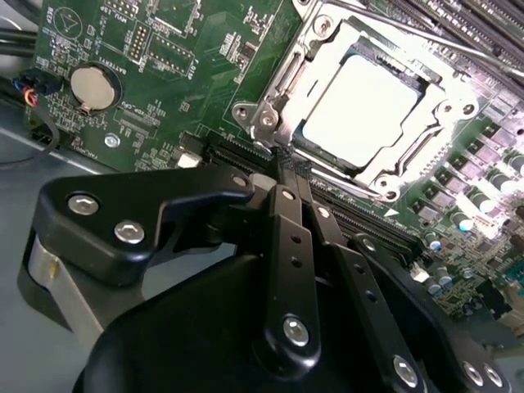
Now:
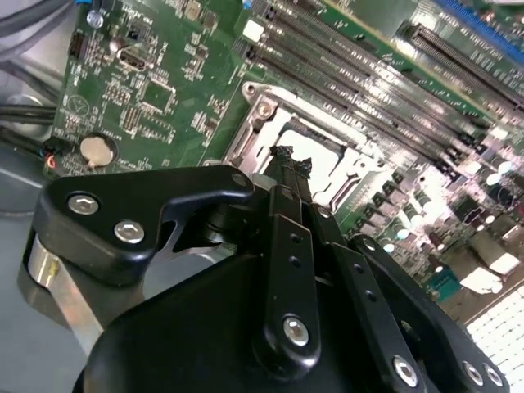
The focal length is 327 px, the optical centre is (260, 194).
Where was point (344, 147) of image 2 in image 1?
[425, 83]
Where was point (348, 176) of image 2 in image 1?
[426, 125]
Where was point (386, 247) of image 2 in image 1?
[462, 224]
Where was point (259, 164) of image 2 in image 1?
[309, 108]
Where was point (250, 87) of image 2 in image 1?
out of view
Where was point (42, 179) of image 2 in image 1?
[23, 131]
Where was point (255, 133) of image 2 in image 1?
[307, 61]
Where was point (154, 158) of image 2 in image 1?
[168, 100]
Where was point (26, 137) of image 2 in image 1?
[2, 76]
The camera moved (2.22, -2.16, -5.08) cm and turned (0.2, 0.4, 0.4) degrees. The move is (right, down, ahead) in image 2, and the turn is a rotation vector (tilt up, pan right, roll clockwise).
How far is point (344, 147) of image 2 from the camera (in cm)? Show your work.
In image 1: (425, 83)
Lens distortion: small
Without the rotation = (425, 83) rotated by (-0.2, -0.4, -0.4) degrees = (421, 84)
Parallax in x = 421 - 344 = 77 px
Pixels from centre = 421 - 260 = 161 px
Depth = (focal length × move right - pixels from centre × move ahead) / parallax = (327 × 2.22 - 161 × (-5.08)) / 77 = (725.94 - (-817.88)) / 77 = 1543.82 / 77 = 20.0 cm
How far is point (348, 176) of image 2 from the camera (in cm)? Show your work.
In image 1: (426, 125)
Lens distortion: small
Without the rotation = (426, 125) rotated by (-0.2, -0.4, -0.4) degrees = (423, 125)
Parallax in x = 423 - 348 = 75 px
Pixels from centre = 423 - 260 = 163 px
Depth = (focal length × move right - pixels from centre × move ahead) / parallax = (327 × 2.22 - 163 × (-5.08)) / 75 = (725.94 - (-828.04)) / 75 = 1553.98 / 75 = 20.7 cm
